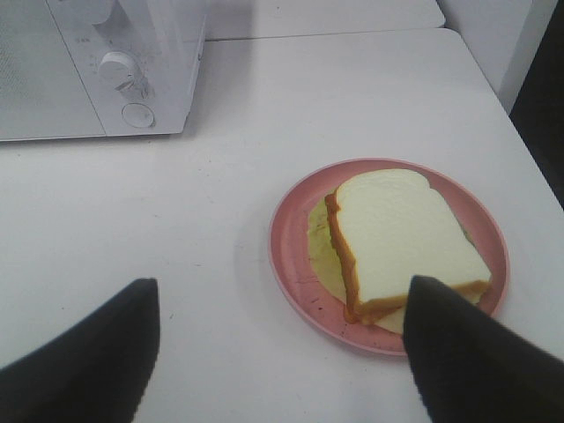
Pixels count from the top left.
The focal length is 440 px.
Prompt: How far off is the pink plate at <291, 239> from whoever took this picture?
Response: about 42.6 cm

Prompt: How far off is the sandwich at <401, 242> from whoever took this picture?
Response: about 36.7 cm

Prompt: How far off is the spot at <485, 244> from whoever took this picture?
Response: about 40.7 cm

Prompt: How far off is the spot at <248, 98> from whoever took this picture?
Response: about 60.2 cm

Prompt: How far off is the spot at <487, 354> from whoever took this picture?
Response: about 8.0 cm

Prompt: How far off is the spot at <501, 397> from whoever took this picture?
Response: about 7.5 cm

